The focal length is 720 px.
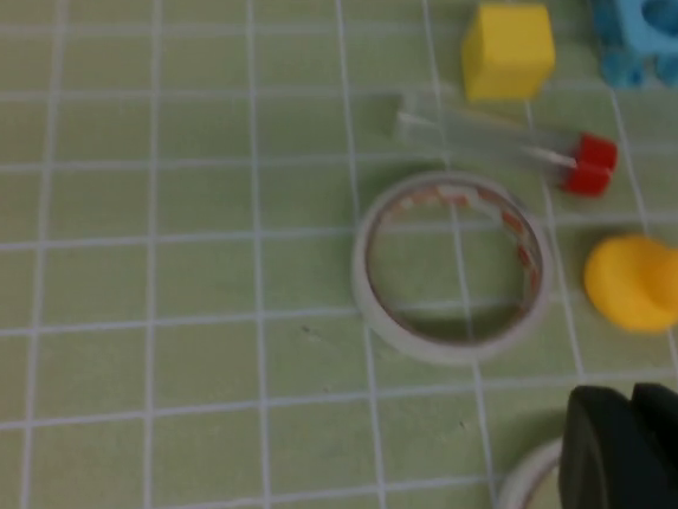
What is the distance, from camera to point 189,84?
373mm

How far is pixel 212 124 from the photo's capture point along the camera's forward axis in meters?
0.365

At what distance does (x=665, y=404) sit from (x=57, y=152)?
317mm

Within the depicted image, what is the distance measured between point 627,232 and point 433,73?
0.130 m

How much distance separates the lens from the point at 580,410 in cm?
10.8

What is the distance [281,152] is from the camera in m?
0.362

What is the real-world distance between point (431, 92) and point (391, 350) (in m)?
0.144

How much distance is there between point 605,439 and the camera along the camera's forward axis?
93 millimetres

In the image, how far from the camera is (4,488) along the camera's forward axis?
0.964ft

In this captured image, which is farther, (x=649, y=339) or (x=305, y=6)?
(x=305, y=6)

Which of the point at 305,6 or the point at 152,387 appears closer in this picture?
the point at 152,387

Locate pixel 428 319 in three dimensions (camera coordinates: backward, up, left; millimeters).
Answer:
(-335, -30, -42)

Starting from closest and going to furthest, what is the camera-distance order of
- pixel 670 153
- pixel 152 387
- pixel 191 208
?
pixel 152 387, pixel 191 208, pixel 670 153

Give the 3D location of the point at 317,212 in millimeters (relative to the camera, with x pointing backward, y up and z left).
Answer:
(-351, 21, 10)

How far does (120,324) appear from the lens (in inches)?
12.69

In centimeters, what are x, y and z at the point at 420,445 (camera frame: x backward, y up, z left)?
(-31.4, -8.3, -3.6)

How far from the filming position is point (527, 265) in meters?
0.346

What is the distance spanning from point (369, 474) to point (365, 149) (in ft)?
0.520

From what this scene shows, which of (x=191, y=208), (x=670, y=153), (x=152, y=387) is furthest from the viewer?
(x=670, y=153)

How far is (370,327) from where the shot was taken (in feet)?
1.082

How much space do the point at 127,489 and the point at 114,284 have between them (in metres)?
0.090

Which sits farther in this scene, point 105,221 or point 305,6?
point 305,6

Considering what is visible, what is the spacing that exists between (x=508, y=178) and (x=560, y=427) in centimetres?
12.6
